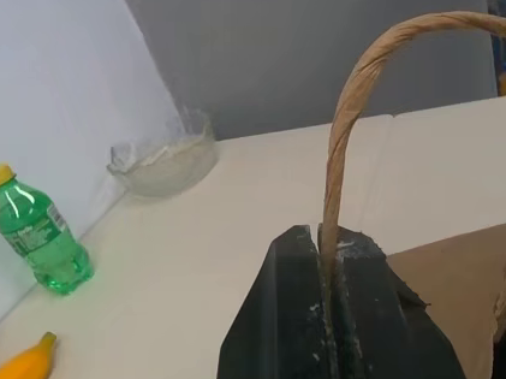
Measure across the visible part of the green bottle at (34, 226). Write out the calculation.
Real size ≈ 6.0 cm
Edges: (11, 244), (57, 210)
Size in the image = √((57 - 11)² + (244 - 210)²) = 57 px
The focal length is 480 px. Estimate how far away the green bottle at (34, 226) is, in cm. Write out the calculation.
Depth = focal length × real size / size in the image = 480 × 6.0 / 57 = 50.5 cm
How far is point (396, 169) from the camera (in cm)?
53.8
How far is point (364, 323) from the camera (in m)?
0.063
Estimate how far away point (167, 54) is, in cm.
82.9
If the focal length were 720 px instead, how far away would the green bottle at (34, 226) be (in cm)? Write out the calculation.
Depth = focal length × real size / size in the image = 720 × 6.0 / 57 = 75.8 cm
